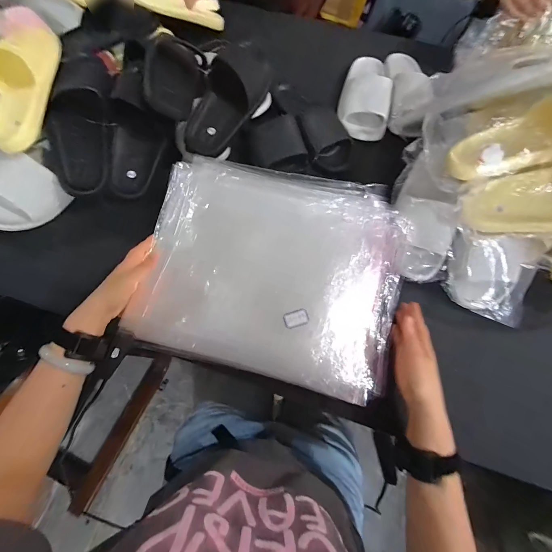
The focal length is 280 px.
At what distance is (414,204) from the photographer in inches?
19.56

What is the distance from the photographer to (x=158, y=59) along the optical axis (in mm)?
541

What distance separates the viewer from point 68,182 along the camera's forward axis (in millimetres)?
505

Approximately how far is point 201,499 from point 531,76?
676 millimetres

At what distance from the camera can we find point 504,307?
473 millimetres

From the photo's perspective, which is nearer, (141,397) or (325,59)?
(141,397)

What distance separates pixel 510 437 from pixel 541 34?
3.142 feet

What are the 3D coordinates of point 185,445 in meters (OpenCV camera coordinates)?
(-0.177, 0.332, 0.553)

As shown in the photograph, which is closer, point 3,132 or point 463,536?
point 463,536

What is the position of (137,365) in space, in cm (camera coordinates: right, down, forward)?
(-58.1, 37.3, 118.5)

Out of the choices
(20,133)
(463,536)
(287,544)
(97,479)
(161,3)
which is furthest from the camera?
(97,479)

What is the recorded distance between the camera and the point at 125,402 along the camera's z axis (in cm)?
115.1

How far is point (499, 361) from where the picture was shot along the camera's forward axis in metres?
0.782

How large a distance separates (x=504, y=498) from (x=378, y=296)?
0.746 metres

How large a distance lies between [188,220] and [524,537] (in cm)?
102.9

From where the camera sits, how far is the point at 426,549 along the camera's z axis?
1.112ft

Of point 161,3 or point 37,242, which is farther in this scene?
point 37,242

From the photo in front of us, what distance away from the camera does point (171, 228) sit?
1.618 ft

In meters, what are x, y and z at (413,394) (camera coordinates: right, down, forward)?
(0.186, 0.160, 0.383)

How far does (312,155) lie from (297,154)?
3.5 centimetres

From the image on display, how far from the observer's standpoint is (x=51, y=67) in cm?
47.9

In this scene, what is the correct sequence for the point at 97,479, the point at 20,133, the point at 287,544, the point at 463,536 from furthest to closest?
the point at 97,479
the point at 20,133
the point at 463,536
the point at 287,544

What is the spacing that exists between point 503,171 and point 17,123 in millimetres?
756
